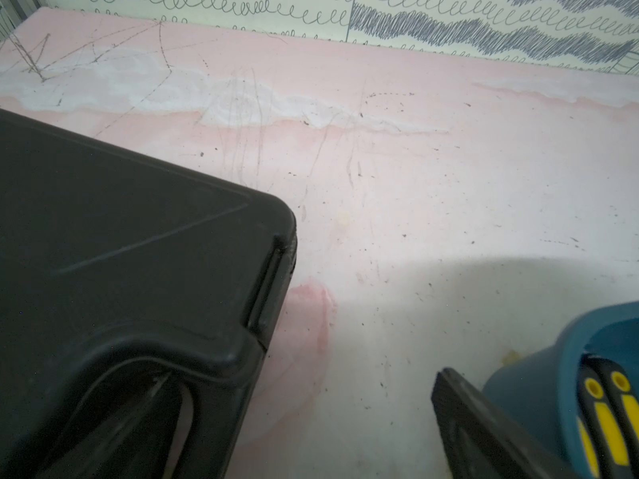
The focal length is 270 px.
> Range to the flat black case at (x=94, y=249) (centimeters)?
9.1 cm.
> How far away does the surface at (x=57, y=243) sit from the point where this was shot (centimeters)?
9.0 cm.
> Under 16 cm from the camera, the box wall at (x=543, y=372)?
Yes.
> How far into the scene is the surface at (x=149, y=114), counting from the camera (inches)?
8.7 in.
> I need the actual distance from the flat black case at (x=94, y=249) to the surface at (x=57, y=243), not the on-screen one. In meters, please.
0.013 m.
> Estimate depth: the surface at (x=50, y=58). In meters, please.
0.240 m.
